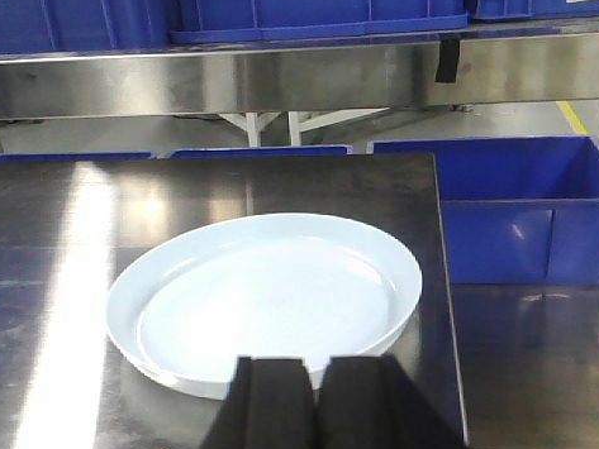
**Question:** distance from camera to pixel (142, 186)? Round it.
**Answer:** About 57 centimetres from the camera.

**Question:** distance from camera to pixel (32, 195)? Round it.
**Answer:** About 58 centimetres from the camera.

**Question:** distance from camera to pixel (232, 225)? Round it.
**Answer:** About 44 centimetres from the camera.

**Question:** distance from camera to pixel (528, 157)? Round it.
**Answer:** About 102 centimetres from the camera.

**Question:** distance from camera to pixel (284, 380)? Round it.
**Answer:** About 10 centimetres from the camera.

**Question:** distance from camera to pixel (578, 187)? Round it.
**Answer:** About 102 centimetres from the camera.

